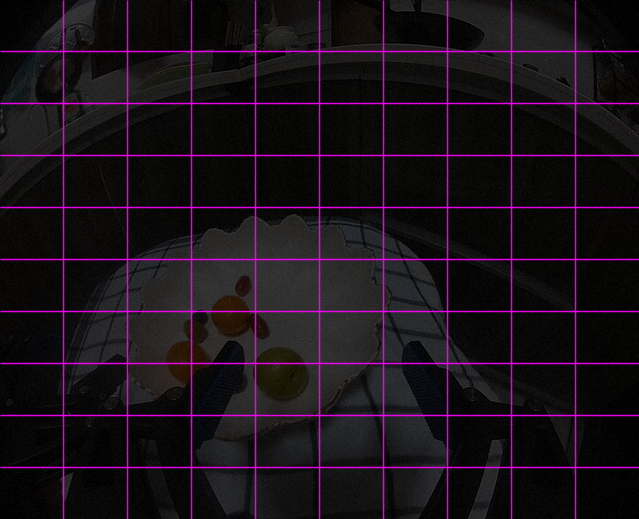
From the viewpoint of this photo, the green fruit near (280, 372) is 8 inches away.
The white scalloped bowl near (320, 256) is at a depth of 13 inches.
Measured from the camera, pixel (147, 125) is 15 inches away.
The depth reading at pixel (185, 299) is 12 inches.
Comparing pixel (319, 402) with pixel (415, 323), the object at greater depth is pixel (415, 323).
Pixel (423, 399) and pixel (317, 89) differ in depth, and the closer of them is pixel (423, 399).
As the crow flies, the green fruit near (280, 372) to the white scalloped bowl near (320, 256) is 7 inches.
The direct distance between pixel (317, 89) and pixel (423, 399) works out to 23 inches.
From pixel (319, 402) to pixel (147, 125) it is 26 inches.
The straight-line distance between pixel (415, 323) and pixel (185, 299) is 12 inches.
